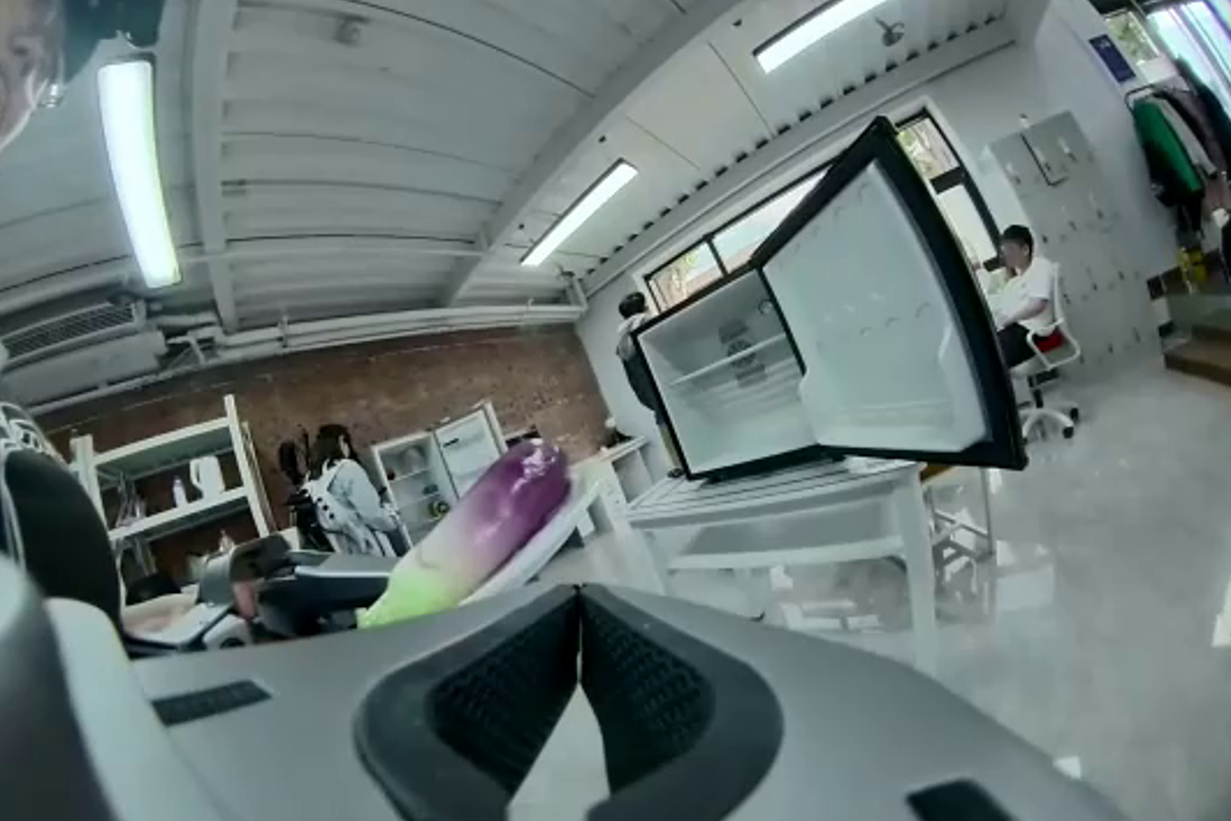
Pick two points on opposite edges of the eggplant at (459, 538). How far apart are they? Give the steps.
True span ≈ 4.0 cm
Edge pixels: (440, 519), (495, 574)
Span in the image = √((495 − 440)² + (574 − 519)²) = 78 px
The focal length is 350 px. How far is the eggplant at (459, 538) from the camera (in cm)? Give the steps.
Depth = focal length × true span / span in the image = 350 × 4.0 / 78 = 17.9 cm
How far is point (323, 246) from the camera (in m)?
1.87
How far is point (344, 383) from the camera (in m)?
2.64
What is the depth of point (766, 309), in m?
0.91
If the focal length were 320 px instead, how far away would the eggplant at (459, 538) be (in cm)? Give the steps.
Depth = focal length × true span / span in the image = 320 × 4.0 / 78 = 16.4 cm
